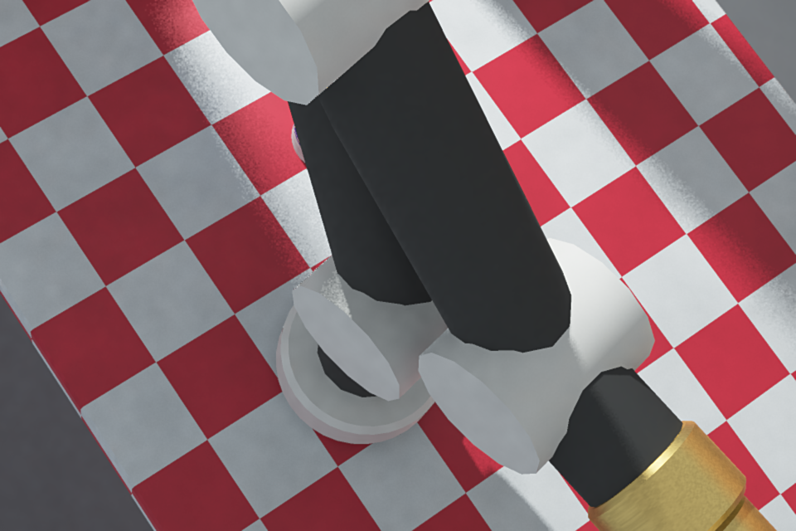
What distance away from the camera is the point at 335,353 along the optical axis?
786mm

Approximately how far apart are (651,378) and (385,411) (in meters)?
0.18

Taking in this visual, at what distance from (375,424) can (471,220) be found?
0.859 feet

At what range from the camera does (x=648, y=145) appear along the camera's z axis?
99.8 cm

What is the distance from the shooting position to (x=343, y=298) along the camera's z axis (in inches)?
28.90

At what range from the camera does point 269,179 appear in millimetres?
943

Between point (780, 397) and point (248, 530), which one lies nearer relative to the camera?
point (248, 530)

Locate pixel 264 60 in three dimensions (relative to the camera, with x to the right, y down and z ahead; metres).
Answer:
(-0.052, -0.080, 0.592)

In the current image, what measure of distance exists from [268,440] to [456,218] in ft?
0.99

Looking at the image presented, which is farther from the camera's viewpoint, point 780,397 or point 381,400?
point 780,397

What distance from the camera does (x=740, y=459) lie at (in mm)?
941

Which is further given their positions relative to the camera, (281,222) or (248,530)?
(281,222)

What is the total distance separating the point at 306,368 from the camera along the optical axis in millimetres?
874

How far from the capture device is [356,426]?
2.851ft

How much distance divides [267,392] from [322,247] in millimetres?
98

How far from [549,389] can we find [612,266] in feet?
0.98

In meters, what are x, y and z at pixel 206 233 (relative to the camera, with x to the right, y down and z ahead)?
(-0.117, -0.019, 0.925)

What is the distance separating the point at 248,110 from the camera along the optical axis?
0.95 m

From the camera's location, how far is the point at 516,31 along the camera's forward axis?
1.01 meters

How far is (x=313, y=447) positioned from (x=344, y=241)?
0.748ft

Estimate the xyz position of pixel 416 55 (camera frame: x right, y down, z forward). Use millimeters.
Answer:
(7, -83, 595)
